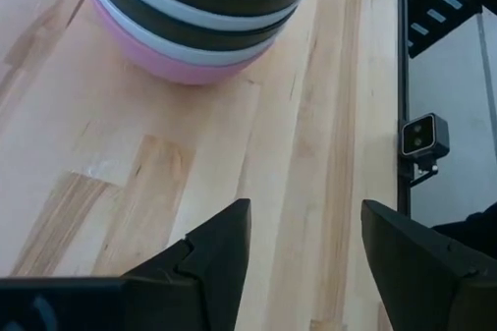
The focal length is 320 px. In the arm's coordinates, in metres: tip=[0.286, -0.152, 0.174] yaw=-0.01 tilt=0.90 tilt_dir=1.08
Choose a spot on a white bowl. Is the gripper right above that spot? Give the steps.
White bowl: pixel (217, 22)
Where the gripper would land: (182, 261)
Gap right in the image ≈ -0.024 m (as if seen from straight overhead; perspective puts the point's pixel right of the landing spot)
Gap up in the image ≈ 0.122 m
Image right, in the arm's axes = (cos(yaw), sin(yaw)) = (cos(-0.01), sin(-0.01)) = (1.000, -0.010)
Image up, in the arm's axes = (-sin(yaw), cos(yaw)) = (0.010, 1.000)
Move = gap right × image right + gap up × image up = -0.024 × (1.000, -0.010) + 0.122 × (0.010, 1.000) = (-0.023, 0.122) m
Goal = tip + move = (0.286, -0.152) + (-0.023, 0.122) = (0.263, -0.030) m
Distance to move = √((-0.023)² + 0.122²) = 0.124 m
Lined up (within 0.02 m)? 0.124 ≥ 0.02, so no
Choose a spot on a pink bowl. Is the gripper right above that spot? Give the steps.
Pink bowl: pixel (184, 74)
Where the gripper would land: (182, 261)
Gap right in the image ≈ -0.029 m
Gap up in the image ≈ 0.125 m
Image right, in the arm's axes = (cos(yaw), sin(yaw)) = (cos(-0.01), sin(-0.01)) = (1.000, -0.010)
Image up, in the arm's axes = (-sin(yaw), cos(yaw)) = (0.010, 1.000)
Move = gap right × image right + gap up × image up = -0.029 × (1.000, -0.010) + 0.125 × (0.010, 1.000) = (-0.028, 0.125) m
Goal = tip + move = (0.286, -0.152) + (-0.028, 0.125) = (0.258, -0.027) m
Distance to move = √((-0.028)² + 0.125²) = 0.128 m
Lined up (within 0.02 m)? 0.128 ≥ 0.02, so no
